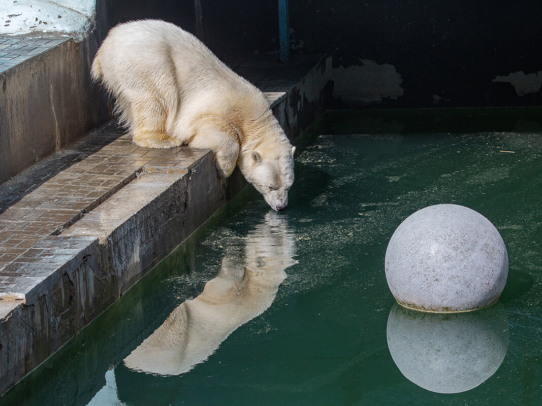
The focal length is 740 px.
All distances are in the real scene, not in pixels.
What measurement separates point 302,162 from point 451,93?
12.7 feet

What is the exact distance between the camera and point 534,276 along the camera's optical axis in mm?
5371

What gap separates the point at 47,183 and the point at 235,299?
1926 millimetres

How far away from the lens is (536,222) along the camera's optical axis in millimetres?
6430

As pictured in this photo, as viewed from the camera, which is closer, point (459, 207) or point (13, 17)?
point (459, 207)

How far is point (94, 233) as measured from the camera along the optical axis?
4.96m

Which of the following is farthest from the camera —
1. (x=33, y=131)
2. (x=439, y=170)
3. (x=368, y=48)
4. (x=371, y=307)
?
(x=368, y=48)

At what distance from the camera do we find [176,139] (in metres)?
7.15

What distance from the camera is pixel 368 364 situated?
4.36m

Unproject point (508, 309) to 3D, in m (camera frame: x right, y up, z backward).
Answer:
(1.58, -0.71, -4.90)

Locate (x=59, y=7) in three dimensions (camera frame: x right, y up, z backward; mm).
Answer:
(-2146, 1989, -7496)

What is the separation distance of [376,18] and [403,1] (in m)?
0.48

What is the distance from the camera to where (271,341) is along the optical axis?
466cm

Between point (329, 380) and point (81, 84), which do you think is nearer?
point (329, 380)

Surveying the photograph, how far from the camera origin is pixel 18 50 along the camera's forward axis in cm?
670

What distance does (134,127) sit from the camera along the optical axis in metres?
7.10

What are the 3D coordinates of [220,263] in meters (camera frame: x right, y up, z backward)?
(-0.40, -0.48, -5.92)

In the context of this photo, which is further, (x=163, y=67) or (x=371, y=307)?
(x=163, y=67)

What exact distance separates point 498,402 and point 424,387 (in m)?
0.40

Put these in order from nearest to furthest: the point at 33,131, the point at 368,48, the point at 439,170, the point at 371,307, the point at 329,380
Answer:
the point at 329,380 → the point at 371,307 → the point at 33,131 → the point at 439,170 → the point at 368,48

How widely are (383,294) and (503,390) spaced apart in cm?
135

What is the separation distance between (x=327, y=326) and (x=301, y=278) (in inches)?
29.8

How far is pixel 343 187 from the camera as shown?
775 cm
